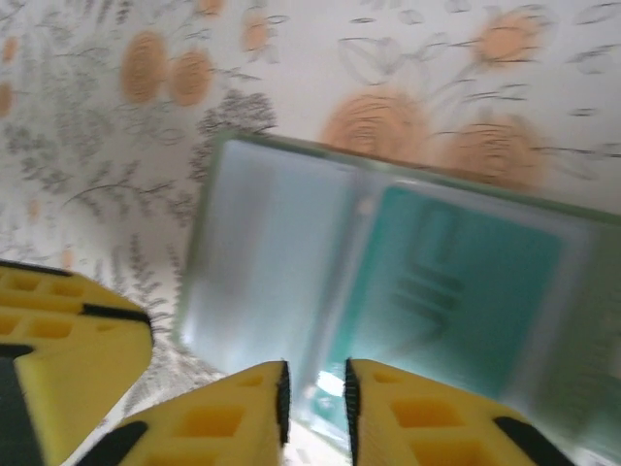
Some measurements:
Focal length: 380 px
The distance between the lens and the surface at [317, 369] is 13.8 centimeters.
In this photo, of the surface at [12, 230] and the surface at [231, 320], the one closer to the camera is the surface at [231, 320].
Between the surface at [471, 102] and the surface at [69, 237], the object deeper in the scene is the surface at [69, 237].
